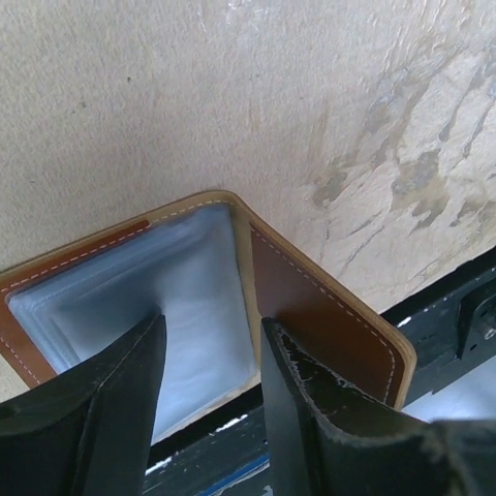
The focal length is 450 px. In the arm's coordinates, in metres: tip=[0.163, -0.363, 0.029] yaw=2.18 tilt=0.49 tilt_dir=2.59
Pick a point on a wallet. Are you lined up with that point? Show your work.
Wallet: pixel (194, 262)
Spot straight below the gripper: (192, 296)
Error right in the picture: about 0.001 m
Error up in the picture: about 0.015 m
Picture right, in the arm's axes = (cos(yaw), sin(yaw)) = (cos(2.18), sin(2.18)) = (-0.572, 0.820)
Picture up, in the arm's axes = (-sin(yaw), cos(yaw)) = (-0.820, -0.572)
Move = error right * picture right + error up * picture up = 0.001 * (-0.572, 0.820) + 0.015 * (-0.820, -0.572) = (-0.013, -0.008) m
Target = tip + move = (0.163, -0.363) + (-0.013, -0.008) = (0.150, -0.371) m
Distance to move = sqrt((-0.013)^2 + (-0.008)^2) = 0.015 m
Lined up (within 0.02 m)? 0.015 < 0.02, so yes
